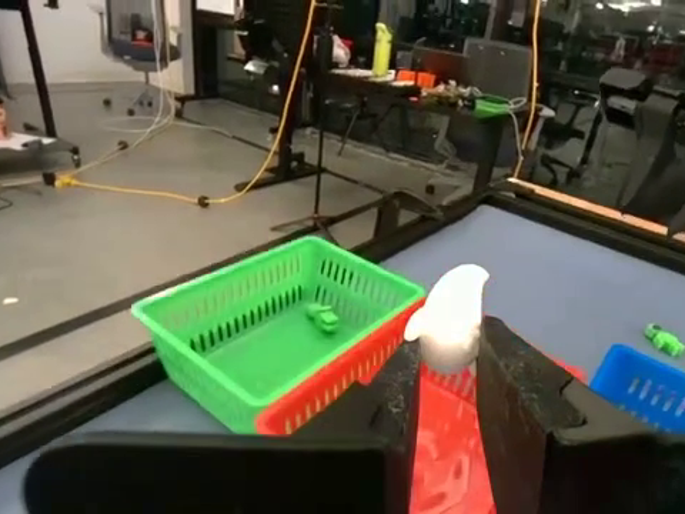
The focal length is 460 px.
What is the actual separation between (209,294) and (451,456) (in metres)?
0.18

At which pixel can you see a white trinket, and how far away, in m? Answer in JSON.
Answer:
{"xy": [453, 313], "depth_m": 0.105}

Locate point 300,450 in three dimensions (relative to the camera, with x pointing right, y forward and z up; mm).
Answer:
(-3, 35, -15)

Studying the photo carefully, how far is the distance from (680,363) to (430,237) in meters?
0.27

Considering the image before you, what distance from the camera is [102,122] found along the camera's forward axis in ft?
12.08

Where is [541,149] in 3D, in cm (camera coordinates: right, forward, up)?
(141.4, 316.2, 76.5)

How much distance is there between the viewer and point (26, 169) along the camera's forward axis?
2.77 metres

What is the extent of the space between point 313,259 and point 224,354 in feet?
0.33

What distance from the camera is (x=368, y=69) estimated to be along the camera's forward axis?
2495 millimetres

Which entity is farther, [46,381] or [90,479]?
[46,381]

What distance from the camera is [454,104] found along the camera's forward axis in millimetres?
2021

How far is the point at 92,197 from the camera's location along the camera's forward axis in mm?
2513

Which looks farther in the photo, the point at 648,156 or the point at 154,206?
the point at 154,206

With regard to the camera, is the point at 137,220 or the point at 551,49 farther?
the point at 551,49

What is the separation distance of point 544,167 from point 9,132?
345.5cm

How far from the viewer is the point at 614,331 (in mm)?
393

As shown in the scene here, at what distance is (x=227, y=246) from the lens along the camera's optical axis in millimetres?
2196

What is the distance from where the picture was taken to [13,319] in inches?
63.81
